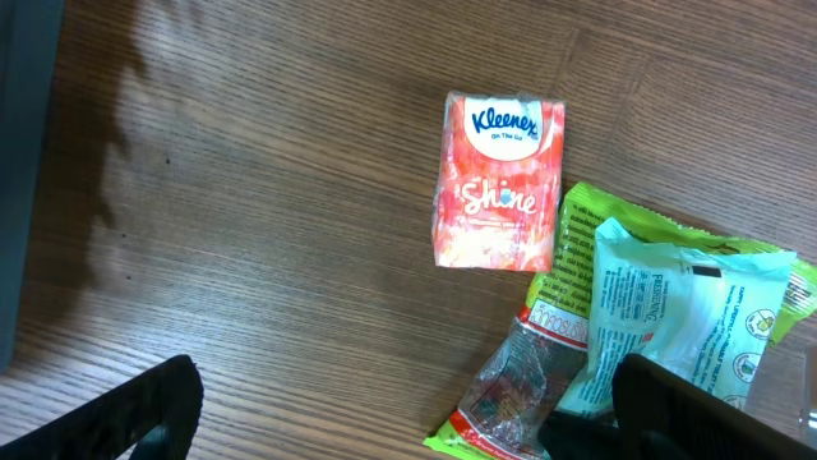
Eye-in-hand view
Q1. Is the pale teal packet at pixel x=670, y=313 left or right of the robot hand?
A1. Looks like right.

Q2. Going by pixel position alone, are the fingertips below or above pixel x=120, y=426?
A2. The fingertips appear above pixel x=120, y=426 in the photo.

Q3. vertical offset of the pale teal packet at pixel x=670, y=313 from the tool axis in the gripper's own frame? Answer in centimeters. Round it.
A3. You'd move 4cm down.

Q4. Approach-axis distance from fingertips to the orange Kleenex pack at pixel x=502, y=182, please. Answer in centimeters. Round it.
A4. Around 10cm to go.

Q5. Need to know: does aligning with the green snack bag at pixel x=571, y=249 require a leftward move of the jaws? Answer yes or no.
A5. No

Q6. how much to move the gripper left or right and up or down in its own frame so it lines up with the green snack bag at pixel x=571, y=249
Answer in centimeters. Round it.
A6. Move the gripper 8cm right and 3cm down.

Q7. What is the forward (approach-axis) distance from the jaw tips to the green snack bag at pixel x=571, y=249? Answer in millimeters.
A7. Approximately 111mm.

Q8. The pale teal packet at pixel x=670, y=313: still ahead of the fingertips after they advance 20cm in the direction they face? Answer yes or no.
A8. No

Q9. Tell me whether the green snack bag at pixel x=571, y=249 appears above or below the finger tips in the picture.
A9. In the picture, the green snack bag at pixel x=571, y=249 is above the finger tips.

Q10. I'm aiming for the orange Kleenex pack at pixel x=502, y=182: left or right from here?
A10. right

